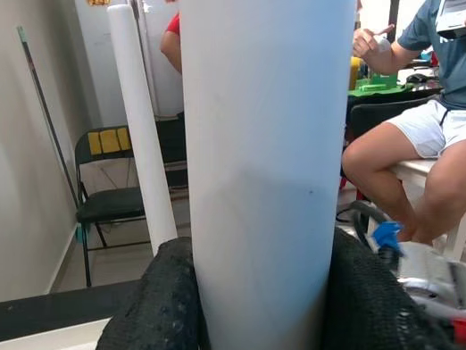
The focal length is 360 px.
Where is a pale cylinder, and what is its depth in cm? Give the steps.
Location: (160, 219)
Edges: (129, 130), (154, 125)
Size in pixels = √((154 - 129)² + (130 - 125)²) = 25 px
Real size ≈ 2.8 cm
Depth = focal length · real size / size in pixels = 360 · 2.8 / 25 = 40.3 cm
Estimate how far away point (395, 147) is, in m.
1.160
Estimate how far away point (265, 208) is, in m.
0.064
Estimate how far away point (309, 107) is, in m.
0.062
